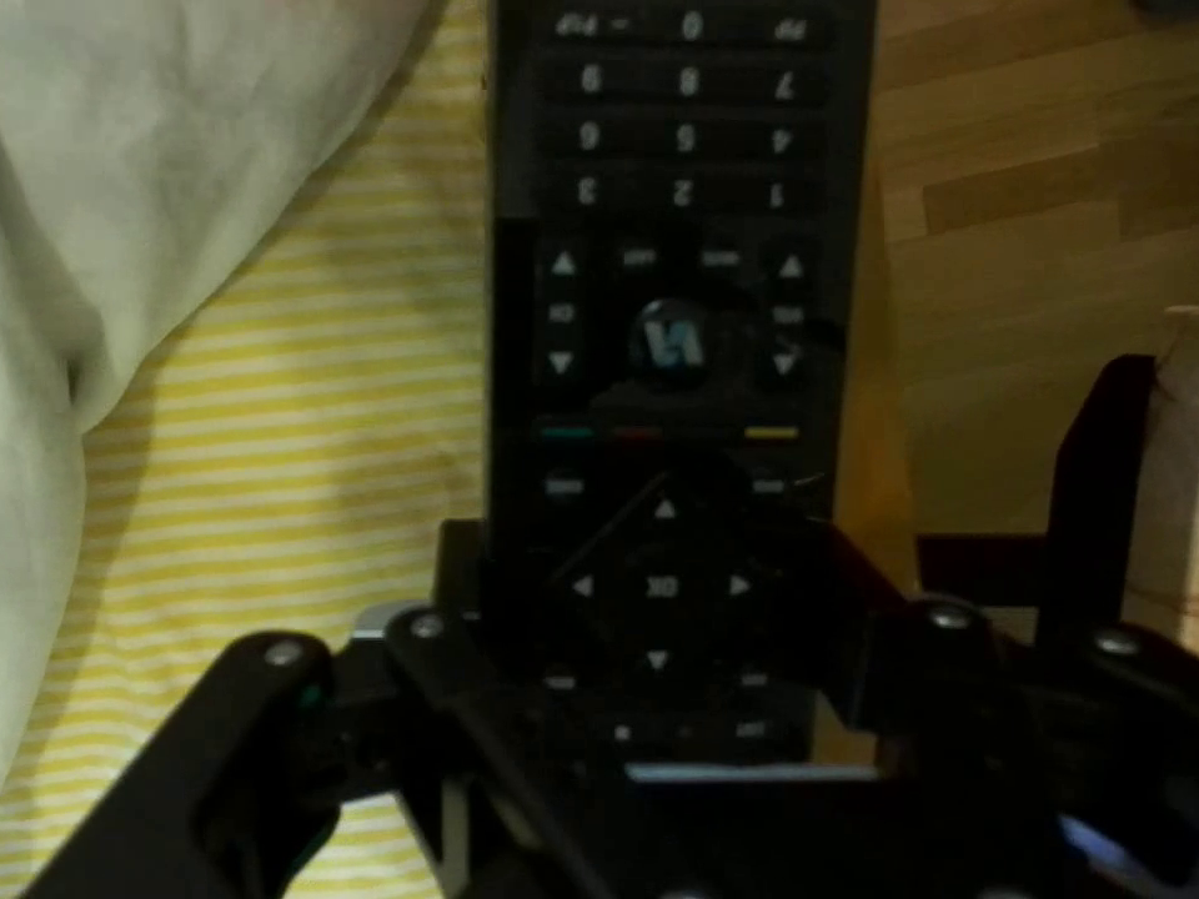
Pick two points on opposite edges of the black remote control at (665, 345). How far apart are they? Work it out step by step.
Physical size ≈ 5.6 cm
Edge pixels: (491, 343), (845, 348)
Apparent size = sqrt((845 - 491)^2 + (348 - 343)^2) = 354 px
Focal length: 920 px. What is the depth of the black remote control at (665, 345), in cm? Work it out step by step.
Distance = focal length * physical size / apparent size = 920 * 5.6 / 354 = 14.6 cm
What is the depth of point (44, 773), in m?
0.299
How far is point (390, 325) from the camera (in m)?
0.275
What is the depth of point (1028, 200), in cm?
110.9
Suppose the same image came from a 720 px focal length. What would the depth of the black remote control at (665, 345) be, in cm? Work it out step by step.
Distance = focal length * physical size / apparent size = 720 * 5.6 / 354 = 11.4 cm
